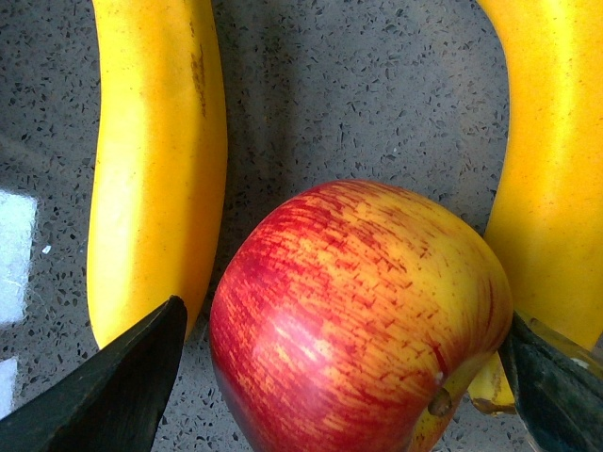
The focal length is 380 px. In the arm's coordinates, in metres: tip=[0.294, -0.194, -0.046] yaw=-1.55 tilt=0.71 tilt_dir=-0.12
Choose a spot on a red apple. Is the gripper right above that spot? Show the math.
Red apple: at (358, 312)
Going straight down, the gripper lands at: (334, 310)
Error right in the image ~ -0.003 m
Error up in the image ~ 0.000 m
Image right, in the arm's axes = (cos(yaw), sin(yaw)) = (cos(-1.55), sin(-1.55)) = (0.021, -1.000)
Image up, in the arm's axes = (-sin(yaw), cos(yaw)) = (1.000, 0.021)
Move = error right * image right + error up * image up = -0.003 * (0.021, -1.000) + 0.000 * (1.000, 0.021) = (0.000, 0.003) m
Target = tip + move = (0.294, -0.194) + (0.000, 0.003) = (0.294, -0.191) m
Length of the move = sqrt(0.000**2 + 0.003**2) = 0.003 m
Lined up (within 0.02 m)? 0.003 < 0.02, so yes
